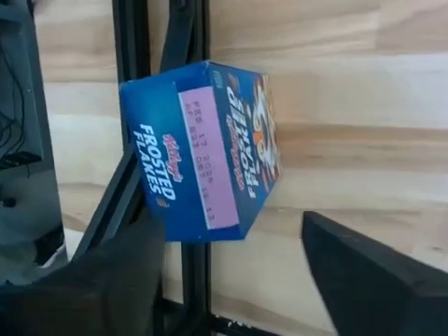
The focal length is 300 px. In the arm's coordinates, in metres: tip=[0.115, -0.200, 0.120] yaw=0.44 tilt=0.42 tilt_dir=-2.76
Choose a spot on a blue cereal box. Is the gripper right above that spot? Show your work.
Blue cereal box: pixel (203, 148)
Where the gripper would land: (254, 196)
Error right in the picture ≈ -0.019 m
Error up in the picture ≈ 0.022 m
Picture right, in the arm's axes = (cos(yaw), sin(yaw)) = (cos(0.44), sin(0.44)) = (0.905, 0.426)
Picture up, in the arm's axes = (-sin(yaw), cos(yaw)) = (-0.426, 0.905)
Move = error right × picture right + error up × picture up = -0.019 × (0.905, 0.426) + 0.022 × (-0.426, 0.905) = (-0.027, 0.012) m
Target = tip + move = (0.115, -0.200) + (-0.027, 0.012) = (0.088, -0.188) m
Distance to move = √((-0.027)² + 0.012²) = 0.030 m
Lined up (within 0.02 m)? 0.030 ≥ 0.02, so no
